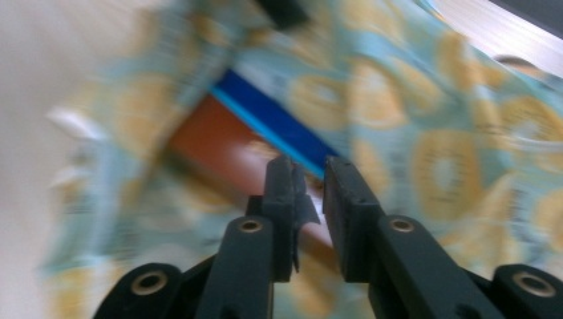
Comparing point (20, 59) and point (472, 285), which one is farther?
point (20, 59)

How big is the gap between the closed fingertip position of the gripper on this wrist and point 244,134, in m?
0.107

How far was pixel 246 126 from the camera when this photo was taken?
210 mm

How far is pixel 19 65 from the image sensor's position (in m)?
0.290

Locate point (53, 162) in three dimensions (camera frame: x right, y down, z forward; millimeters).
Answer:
(-190, 2, 239)

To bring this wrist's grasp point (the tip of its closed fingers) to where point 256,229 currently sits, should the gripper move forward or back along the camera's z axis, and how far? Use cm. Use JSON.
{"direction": "back", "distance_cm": 4.2}

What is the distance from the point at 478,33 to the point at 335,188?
0.310 meters

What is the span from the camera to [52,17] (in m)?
0.324

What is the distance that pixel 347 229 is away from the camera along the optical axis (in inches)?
3.02

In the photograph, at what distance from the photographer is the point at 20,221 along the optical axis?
217 mm

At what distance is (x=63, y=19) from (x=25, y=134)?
155 millimetres

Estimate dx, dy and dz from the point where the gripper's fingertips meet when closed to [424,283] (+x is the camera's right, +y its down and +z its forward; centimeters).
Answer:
(1.7, 1.4, -6.0)

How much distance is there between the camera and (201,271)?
0.213 feet

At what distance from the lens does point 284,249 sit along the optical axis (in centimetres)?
7.7

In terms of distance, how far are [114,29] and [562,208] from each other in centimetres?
43.2

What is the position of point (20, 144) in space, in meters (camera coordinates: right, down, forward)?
(-0.226, -0.014, 0.248)

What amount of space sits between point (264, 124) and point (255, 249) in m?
0.153

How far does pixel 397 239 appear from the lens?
0.065 metres

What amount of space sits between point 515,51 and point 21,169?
463 mm

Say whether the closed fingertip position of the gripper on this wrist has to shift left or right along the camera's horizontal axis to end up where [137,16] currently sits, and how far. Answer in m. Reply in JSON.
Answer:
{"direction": "left", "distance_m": 0.171}

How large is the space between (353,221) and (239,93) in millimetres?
161

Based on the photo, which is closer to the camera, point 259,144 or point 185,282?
point 185,282

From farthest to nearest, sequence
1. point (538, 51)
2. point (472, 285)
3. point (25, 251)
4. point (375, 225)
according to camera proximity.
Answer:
point (538, 51)
point (25, 251)
point (375, 225)
point (472, 285)

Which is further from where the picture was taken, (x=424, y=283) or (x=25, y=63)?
(x=25, y=63)

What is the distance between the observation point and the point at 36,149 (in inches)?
9.66

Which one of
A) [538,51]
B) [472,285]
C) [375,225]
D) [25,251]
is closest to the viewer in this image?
[472,285]

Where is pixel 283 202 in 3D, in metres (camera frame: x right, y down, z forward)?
(0.001, 0.011, 0.078)
